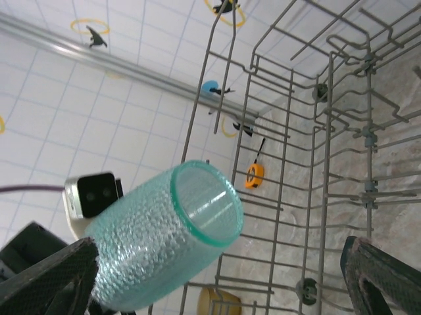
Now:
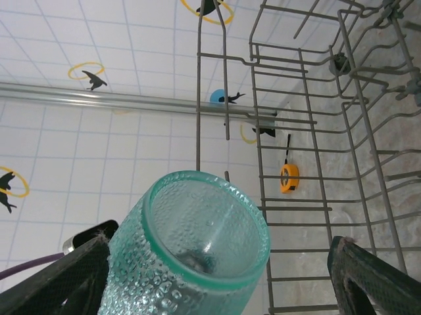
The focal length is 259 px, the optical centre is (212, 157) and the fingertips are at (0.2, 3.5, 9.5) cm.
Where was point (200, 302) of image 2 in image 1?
[193, 247]
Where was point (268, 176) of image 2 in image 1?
[239, 172]
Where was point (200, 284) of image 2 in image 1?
[198, 237]
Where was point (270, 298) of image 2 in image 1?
[218, 269]
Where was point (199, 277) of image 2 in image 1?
[199, 232]
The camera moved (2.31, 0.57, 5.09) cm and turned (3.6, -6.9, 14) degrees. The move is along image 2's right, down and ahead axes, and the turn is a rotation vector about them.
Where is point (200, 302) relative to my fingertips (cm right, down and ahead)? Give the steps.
In image 1: (193, 247)
Lens distortion: small
Corrected for the turn = (193, 247) rotated by (-3.6, 6.9, -14) degrees = (249, 264)
Disparity in x = 249 - 200 = 49 px
Pixels from centre = 249 - 212 = 37 px
Depth = (focal length * move right - pixels from centre * move ahead) / disparity = (259 * 2.31 - 37 * 5.09) / 49 = (598.29 - 188.33) / 49 = 409.96 / 49 = 8.4 cm
Right of the camera = (x - centre x) * depth / focal length = (200 - 212) * 8.4 / 259 = -0.4 cm
Down from the camera = (y - centre y) * depth / focal length = (302 - 157) * 8.4 / 259 = 4.7 cm
From the fingertips = (right, down, depth) - fingertips = (-0.4, 4.7, 8.4) - (0.2, 3.5, 9.5) = (-0.6, 1.2, -1.1) cm
Between the fingers? yes
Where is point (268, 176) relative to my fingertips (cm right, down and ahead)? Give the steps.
In image 1: (239, 172)
Lens distortion: small
Corrected for the turn = (239, 172) rotated by (-3.6, 6.9, -14) degrees = (276, 178)
Disparity in x = 276 - 268 = 8 px, too small to triangulate
Depth by eye: about 31.7 cm
Right of the camera = (x - centre x) * depth / focal length = (268 - 212) * 31.7 / 259 = 6.9 cm
Down from the camera = (y - centre y) * depth / focal length = (176 - 157) * 31.7 / 259 = 2.3 cm
From the fingertips = (right, down, depth) - fingertips = (6.9, 2.3, 31.7) - (0.2, 3.5, 9.5) = (6.7, -1.2, 22.2) cm
Between the fingers? no
